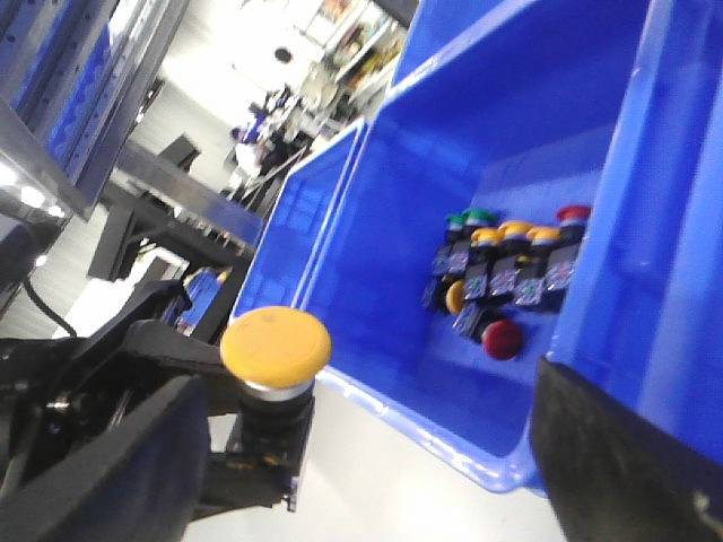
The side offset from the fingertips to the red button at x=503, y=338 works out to 12.8 centimetres to the right.
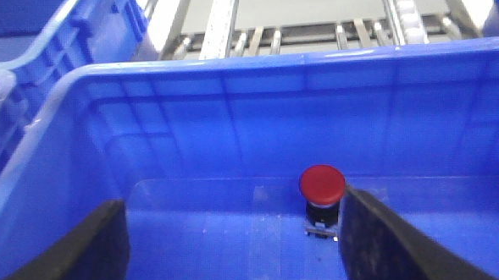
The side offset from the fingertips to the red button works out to 7.6 centimetres to the right.
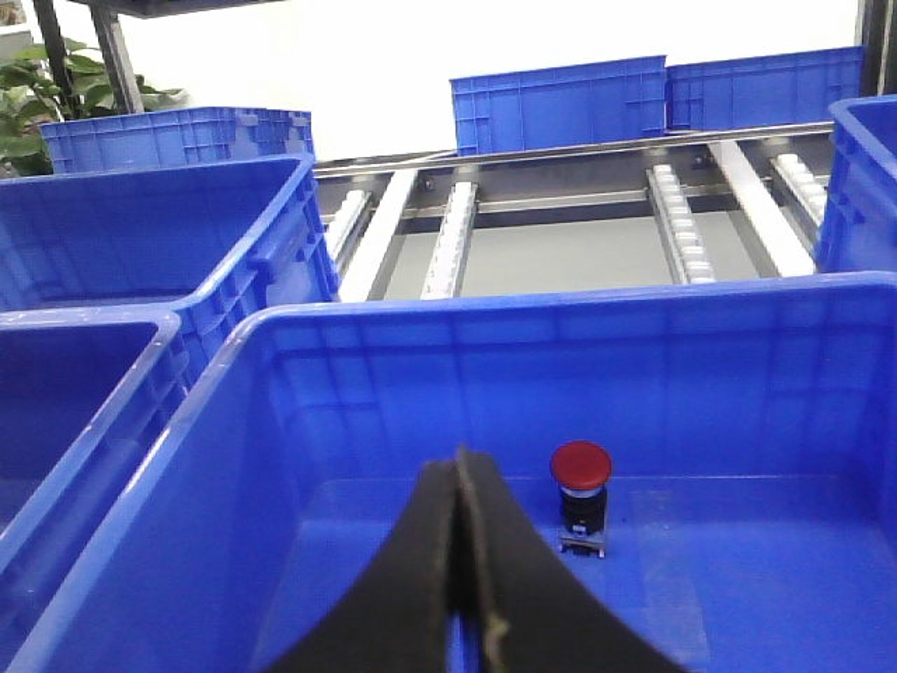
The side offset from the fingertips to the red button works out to 8.1 centimetres to the right.
